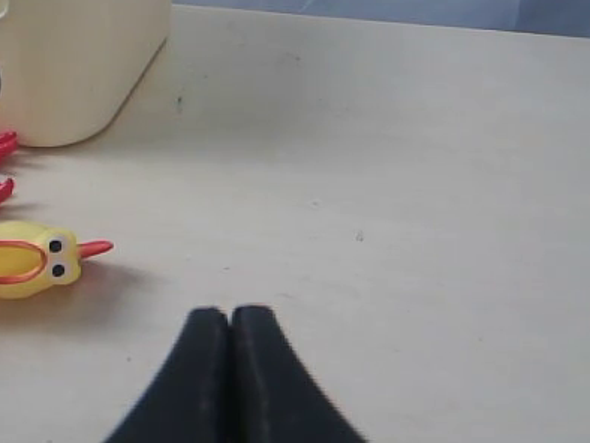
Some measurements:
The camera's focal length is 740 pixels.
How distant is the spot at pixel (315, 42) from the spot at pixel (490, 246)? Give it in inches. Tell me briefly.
About 10.6 inches, straight-line.

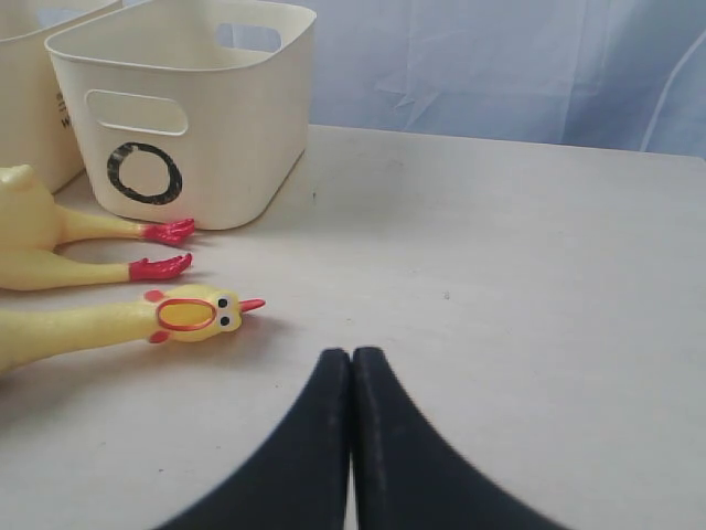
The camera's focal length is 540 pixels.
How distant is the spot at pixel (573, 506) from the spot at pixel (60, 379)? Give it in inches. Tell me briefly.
About 11.8 inches, straight-line.

